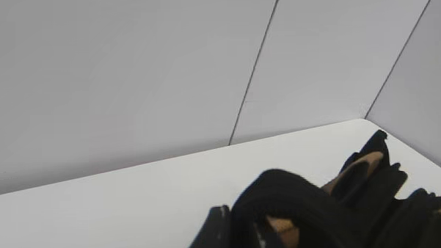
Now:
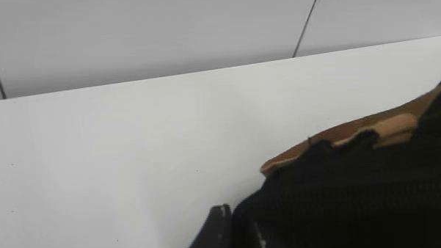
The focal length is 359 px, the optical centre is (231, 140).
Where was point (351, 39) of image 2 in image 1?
[278, 126]
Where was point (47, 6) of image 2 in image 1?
out of view
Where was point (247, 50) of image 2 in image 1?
[186, 141]
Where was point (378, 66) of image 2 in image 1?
[305, 148]
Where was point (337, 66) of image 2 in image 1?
[268, 151]
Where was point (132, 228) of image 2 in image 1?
out of view
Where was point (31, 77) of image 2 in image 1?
out of view
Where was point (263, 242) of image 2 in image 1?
on the gripper
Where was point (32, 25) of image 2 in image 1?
out of view
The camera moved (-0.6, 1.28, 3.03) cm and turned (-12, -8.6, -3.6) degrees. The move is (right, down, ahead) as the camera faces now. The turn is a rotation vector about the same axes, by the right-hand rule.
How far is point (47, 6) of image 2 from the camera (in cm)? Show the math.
Same point in image 1: out of view, so can't triangulate
Estimated depth ≈ 36.0 cm
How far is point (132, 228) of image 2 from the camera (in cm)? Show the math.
Same point in image 1: out of view, so can't triangulate
Estimated depth ≈ 30.3 cm
